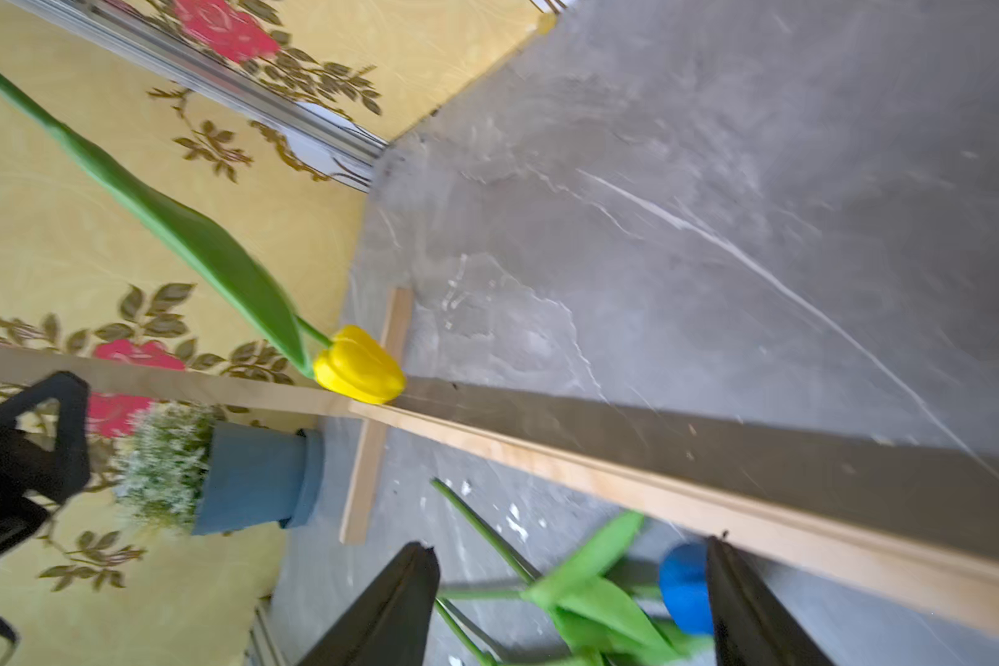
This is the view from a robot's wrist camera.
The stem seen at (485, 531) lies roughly 25.5 centimetres from the fingertips.
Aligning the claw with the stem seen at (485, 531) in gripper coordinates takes 5.8 centimetres left and 19.0 centimetres down.
